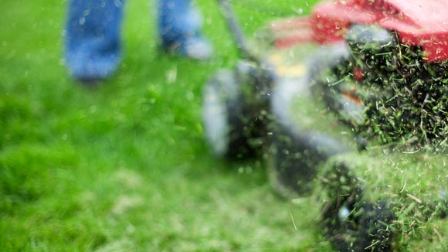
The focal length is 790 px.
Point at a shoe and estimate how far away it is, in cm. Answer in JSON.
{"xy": [191, 48], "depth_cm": 339.5}
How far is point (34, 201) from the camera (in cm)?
272.6
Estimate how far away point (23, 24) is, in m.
4.185
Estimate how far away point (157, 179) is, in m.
2.874
